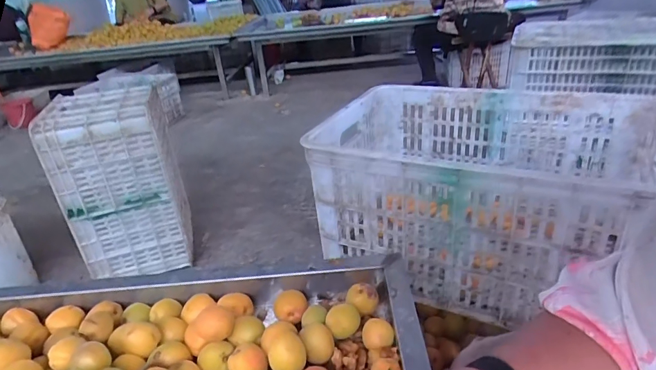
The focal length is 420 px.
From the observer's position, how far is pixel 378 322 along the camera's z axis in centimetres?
48.5

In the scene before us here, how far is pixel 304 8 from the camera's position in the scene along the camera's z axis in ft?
7.157

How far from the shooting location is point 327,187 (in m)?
0.691

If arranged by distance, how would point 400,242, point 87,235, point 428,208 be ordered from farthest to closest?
point 87,235, point 400,242, point 428,208

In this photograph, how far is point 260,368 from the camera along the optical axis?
17.75 inches

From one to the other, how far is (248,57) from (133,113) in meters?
1.536

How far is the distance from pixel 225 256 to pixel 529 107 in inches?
38.78

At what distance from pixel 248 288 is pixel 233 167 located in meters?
1.366

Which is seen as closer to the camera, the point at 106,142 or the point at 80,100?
the point at 106,142

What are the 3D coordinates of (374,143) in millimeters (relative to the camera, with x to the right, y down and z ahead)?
(104, -91, 927)

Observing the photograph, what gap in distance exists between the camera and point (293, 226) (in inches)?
56.33

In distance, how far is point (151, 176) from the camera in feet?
3.529

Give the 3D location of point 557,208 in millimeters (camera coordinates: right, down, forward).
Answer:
(296, 31, 538)

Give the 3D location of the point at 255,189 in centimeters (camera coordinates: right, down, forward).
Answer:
(-28.3, 1.8, 163.3)

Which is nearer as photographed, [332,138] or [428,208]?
[428,208]

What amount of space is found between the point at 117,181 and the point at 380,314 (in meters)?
0.813

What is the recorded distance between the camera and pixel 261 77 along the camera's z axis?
2364 millimetres

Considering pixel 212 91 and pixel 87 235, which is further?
pixel 212 91

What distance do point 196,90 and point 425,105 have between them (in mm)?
1916

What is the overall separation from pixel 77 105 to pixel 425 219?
37.27 inches

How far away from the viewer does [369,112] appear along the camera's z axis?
853mm

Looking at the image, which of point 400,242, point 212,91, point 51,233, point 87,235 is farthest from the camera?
point 212,91

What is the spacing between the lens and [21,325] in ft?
1.719
